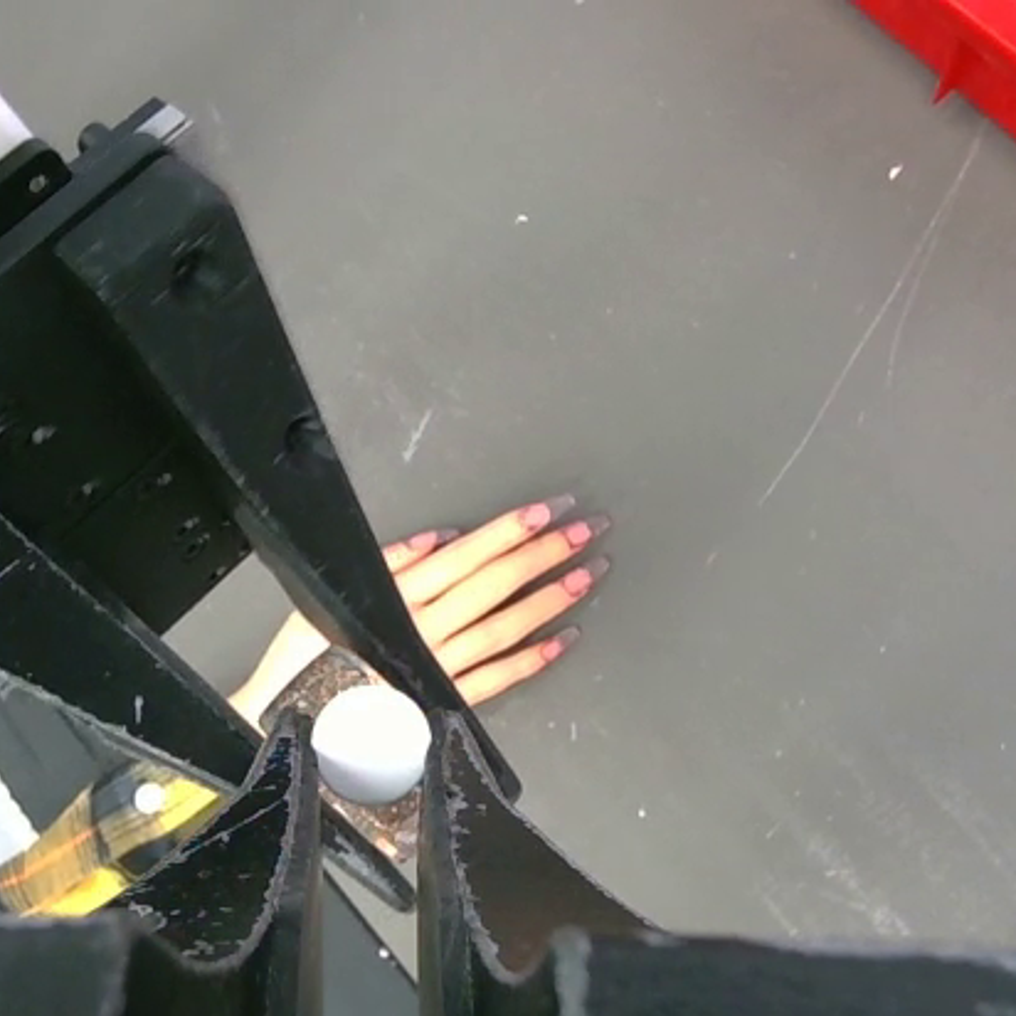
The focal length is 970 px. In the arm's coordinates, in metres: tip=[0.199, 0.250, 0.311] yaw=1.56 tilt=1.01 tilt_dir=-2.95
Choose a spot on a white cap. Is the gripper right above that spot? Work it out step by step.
White cap: pixel (371, 728)
Where the gripper would land: (593, 712)
Gap right in the image ≈ 0.006 m (as if seen from straight overhead; perspective puts the point's pixel left of the landing spot)
Gap up in the image ≈ 0.001 m
Image right, in the arm's axes = (cos(yaw), sin(yaw)) = (cos(1.56), sin(1.56)) = (0.011, 1.000)
Image up, in the arm's axes = (-sin(yaw), cos(yaw)) = (-1.000, 0.011)
Move = gap right × image right + gap up × image up = 0.006 × (0.011, 1.000) + 0.001 × (-1.000, 0.011) = (-0.001, 0.006) m
Target = tip + move = (0.199, 0.250) + (-0.001, 0.006) = (0.198, 0.256) m
Distance to move = √((-0.001)² + 0.006²) = 0.006 m
Lined up (within 0.02 m)? 0.006 < 0.02, so yes
